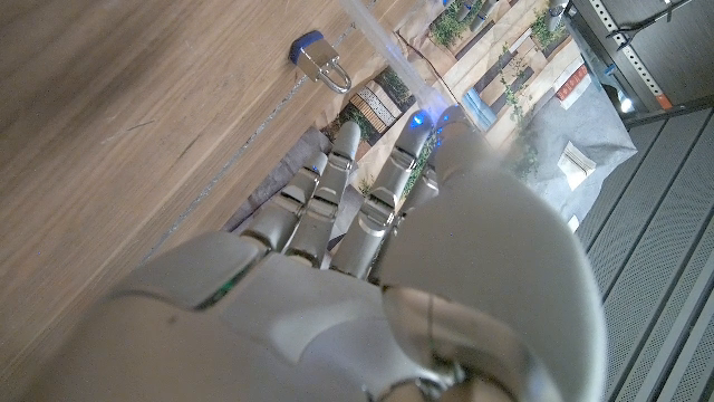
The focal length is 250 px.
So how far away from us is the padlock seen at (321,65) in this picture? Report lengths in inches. 11.8 inches
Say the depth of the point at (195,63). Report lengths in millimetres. 189 millimetres
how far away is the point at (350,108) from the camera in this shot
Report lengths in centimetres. 67.3 centimetres
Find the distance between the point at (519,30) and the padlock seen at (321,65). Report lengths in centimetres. 83.1 centimetres
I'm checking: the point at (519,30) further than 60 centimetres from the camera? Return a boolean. true
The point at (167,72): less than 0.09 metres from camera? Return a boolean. false
